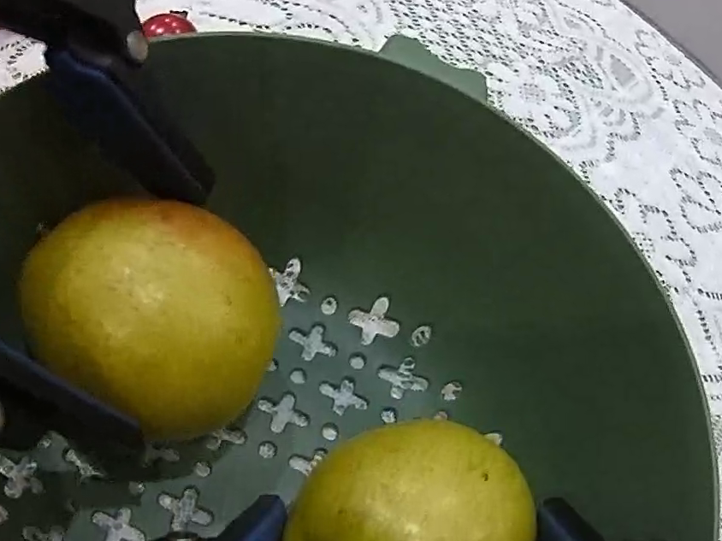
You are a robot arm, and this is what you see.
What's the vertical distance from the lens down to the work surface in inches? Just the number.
7.4
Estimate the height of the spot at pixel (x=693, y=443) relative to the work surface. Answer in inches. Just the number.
3.1
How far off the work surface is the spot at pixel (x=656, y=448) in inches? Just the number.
2.7
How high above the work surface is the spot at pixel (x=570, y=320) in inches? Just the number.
2.3
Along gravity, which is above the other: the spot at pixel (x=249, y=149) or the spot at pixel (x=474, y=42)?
spot at pixel (x=249, y=149)
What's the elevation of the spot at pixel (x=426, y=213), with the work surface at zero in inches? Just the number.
1.9
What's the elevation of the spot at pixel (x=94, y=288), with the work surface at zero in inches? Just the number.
2.5
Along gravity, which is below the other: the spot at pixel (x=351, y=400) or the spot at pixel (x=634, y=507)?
spot at pixel (x=351, y=400)
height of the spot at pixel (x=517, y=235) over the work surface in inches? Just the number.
2.4
